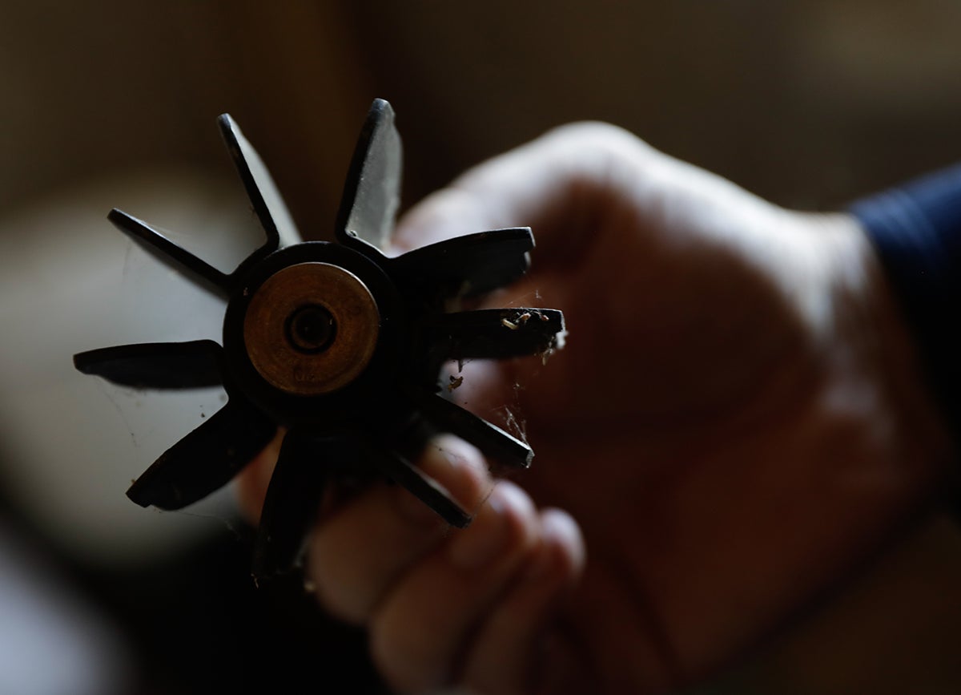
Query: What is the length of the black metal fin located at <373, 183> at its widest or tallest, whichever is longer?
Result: 3.0 cm.
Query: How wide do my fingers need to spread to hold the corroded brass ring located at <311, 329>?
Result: 2.5 cm.
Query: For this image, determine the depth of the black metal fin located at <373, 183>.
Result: 22.9 cm.
